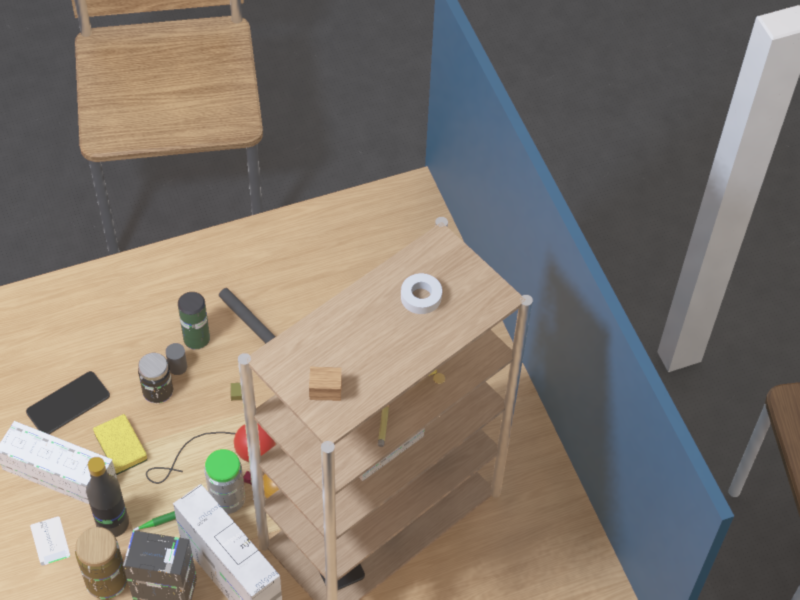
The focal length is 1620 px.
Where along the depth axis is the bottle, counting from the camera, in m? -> 2.84 metres
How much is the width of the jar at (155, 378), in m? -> 0.06 metres
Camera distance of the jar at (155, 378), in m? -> 3.04 metres
